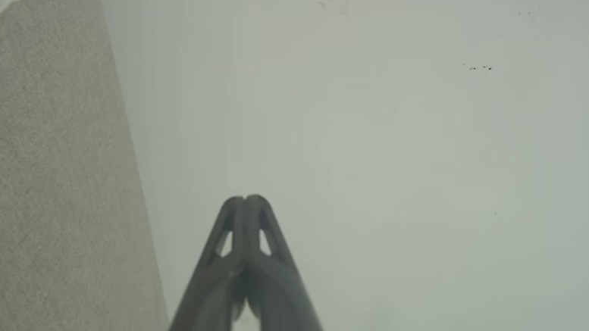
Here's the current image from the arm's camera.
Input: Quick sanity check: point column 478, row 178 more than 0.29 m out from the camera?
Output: yes
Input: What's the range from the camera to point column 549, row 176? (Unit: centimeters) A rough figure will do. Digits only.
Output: 73
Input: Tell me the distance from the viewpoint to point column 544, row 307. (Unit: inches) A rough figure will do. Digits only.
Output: 35
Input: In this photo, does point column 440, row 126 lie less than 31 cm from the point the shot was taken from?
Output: no
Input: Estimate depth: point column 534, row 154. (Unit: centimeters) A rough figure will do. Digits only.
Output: 70
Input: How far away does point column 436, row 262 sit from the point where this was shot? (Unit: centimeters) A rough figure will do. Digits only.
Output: 83
